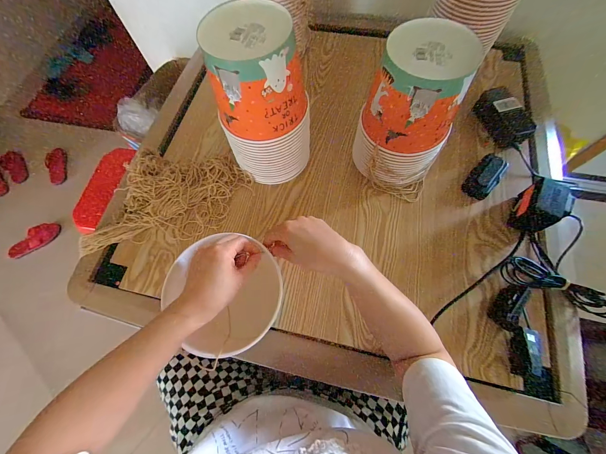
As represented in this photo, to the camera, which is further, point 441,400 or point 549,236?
point 549,236

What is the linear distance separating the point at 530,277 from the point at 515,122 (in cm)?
34.3

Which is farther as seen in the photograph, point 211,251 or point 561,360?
point 561,360

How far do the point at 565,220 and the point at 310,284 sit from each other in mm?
474

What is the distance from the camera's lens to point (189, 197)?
0.535 m

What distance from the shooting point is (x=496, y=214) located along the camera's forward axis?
0.516 m

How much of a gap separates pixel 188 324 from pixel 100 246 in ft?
1.182

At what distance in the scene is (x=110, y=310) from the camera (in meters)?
0.485

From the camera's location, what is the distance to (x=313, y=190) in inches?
22.01

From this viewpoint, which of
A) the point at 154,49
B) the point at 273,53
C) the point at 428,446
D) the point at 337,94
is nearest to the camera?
the point at 428,446

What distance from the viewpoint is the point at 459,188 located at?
542 millimetres

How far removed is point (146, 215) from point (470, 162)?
0.689 meters

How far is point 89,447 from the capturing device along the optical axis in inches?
10.12

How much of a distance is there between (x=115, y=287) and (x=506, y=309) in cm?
69.9

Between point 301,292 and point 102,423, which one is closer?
point 102,423

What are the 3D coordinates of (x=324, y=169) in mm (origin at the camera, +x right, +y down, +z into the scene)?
(46, -129, 579)

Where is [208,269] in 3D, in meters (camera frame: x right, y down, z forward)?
(-0.112, 0.049, 0.306)

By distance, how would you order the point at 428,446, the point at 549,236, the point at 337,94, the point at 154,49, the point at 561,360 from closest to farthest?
the point at 428,446 < the point at 561,360 < the point at 549,236 < the point at 337,94 < the point at 154,49

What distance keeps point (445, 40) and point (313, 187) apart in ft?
1.048

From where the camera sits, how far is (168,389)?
553mm

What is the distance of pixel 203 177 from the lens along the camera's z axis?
550mm

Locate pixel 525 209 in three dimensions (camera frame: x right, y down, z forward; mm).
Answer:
(409, -32, 482)

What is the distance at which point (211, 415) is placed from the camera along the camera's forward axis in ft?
1.668
